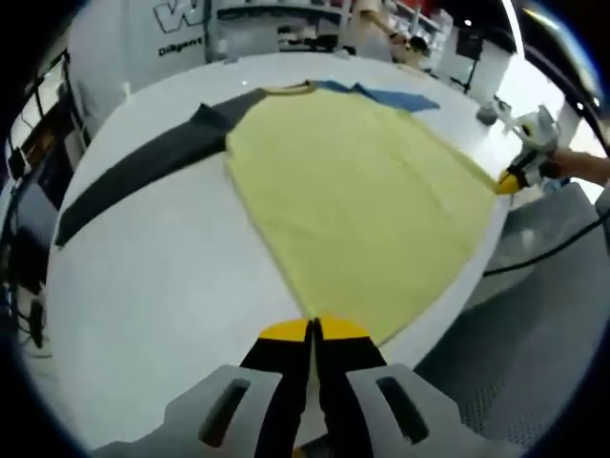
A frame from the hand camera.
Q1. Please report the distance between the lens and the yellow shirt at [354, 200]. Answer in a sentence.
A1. Along the camera's viewing axis, the yellow shirt at [354, 200] is 0.185 metres out.

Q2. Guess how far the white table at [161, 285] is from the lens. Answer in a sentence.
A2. The white table at [161, 285] has a depth from the camera of 0.124 metres.

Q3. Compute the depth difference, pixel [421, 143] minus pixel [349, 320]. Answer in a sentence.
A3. The distance from the camera to pixel [421, 143] minus the distance to pixel [349, 320] comes out to 0.146 metres.

